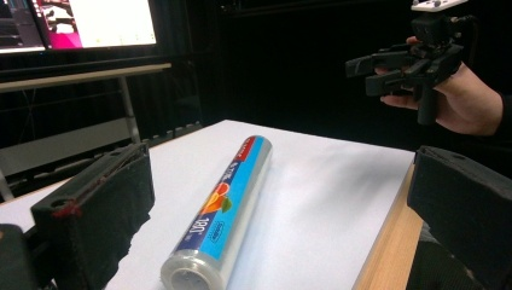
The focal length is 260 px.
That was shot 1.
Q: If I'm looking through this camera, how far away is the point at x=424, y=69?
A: 31.7 centimeters
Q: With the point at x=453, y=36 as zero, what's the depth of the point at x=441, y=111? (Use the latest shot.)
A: 6.6 centimeters
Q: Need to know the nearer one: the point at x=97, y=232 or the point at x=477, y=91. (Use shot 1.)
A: the point at x=97, y=232
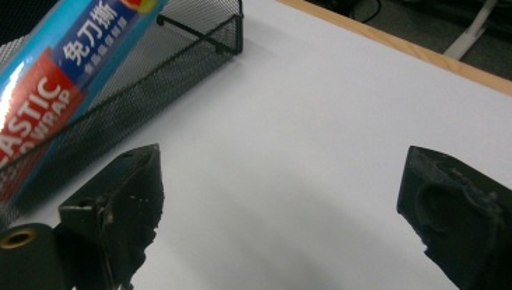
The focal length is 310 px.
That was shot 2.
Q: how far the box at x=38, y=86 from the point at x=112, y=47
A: 5.9 centimeters
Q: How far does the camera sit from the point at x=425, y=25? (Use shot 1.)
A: 31.5 centimeters
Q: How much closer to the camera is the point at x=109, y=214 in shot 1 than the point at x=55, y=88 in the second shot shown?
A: 14.6 centimeters
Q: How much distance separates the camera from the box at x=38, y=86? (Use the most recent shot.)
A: 21.0 centimeters
